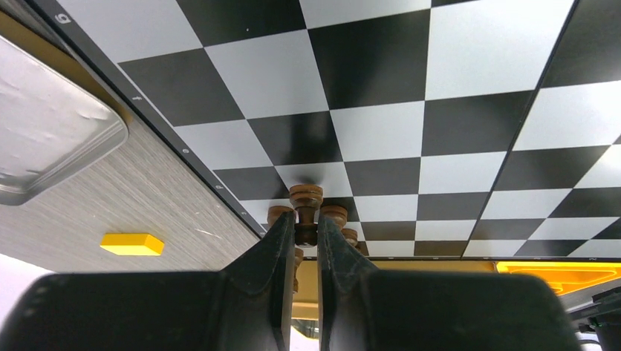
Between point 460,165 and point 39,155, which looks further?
point 39,155

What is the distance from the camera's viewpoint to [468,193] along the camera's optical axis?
0.151m

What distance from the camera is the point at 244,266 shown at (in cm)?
8.1

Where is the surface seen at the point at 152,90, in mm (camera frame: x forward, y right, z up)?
(111, -55, 30)

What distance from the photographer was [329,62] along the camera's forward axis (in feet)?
0.313

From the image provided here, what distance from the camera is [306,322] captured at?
39.2 cm

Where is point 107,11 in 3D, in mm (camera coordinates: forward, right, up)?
(87, -56, 45)

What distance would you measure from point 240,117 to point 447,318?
10.3cm

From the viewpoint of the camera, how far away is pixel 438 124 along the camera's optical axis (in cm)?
11.3

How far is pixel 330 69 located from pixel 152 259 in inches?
13.95

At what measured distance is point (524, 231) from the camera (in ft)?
0.597

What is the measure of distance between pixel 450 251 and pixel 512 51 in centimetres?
16.3

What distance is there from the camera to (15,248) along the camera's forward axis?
1.253ft

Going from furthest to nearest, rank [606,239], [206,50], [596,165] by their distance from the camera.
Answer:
[606,239] → [596,165] → [206,50]

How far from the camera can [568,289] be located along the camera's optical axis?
0.273 meters

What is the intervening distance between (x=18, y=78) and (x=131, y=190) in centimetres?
10.0

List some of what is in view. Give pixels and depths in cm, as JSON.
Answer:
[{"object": "board", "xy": [455, 123], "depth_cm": 11.2}]

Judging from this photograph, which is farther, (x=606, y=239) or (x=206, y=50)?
(x=606, y=239)
